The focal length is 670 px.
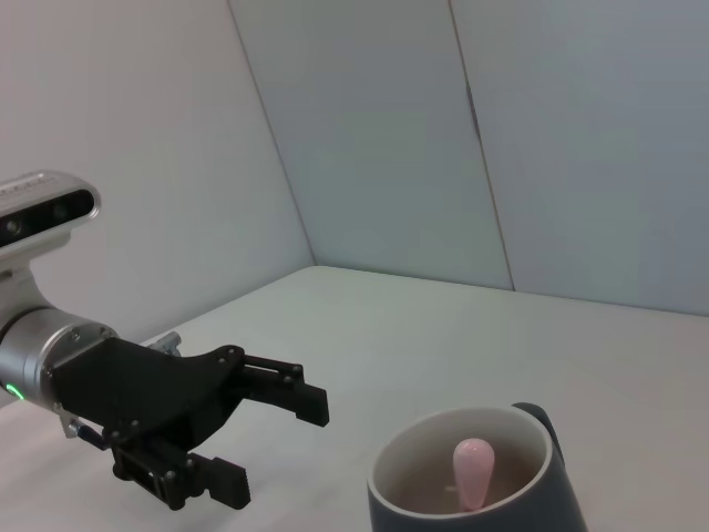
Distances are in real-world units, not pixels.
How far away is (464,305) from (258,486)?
29.3 centimetres

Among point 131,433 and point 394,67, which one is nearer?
point 131,433

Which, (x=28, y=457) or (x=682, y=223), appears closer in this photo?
(x=682, y=223)

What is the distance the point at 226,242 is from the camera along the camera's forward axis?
2.905ft

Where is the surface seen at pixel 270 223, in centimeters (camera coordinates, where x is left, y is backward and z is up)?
(12.5, -91.7, 6.1)

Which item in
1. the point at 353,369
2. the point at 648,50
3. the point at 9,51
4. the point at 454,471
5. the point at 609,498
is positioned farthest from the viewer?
the point at 9,51

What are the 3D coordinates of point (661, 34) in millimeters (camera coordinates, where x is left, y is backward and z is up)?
(-197, -446, 153)

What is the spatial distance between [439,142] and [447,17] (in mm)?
118

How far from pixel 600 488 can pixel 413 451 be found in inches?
4.92

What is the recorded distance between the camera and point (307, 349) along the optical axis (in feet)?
2.20

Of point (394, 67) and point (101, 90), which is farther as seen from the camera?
point (101, 90)

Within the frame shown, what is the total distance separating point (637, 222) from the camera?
0.52 m

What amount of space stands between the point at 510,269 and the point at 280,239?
0.38 m

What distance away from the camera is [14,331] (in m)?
0.42

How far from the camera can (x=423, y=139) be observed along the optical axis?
0.67m

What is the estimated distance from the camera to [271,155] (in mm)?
906

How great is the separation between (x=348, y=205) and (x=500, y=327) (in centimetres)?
29.3

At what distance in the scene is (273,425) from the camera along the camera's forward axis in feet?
1.77

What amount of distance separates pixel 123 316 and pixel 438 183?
42.0 cm

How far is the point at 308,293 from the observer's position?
0.85 meters

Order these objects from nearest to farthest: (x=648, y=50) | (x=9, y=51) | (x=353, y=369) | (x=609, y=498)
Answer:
(x=609, y=498) < (x=648, y=50) < (x=353, y=369) < (x=9, y=51)

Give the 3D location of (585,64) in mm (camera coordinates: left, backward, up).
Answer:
(-164, -497, 149)

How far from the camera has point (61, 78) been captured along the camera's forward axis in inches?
29.65
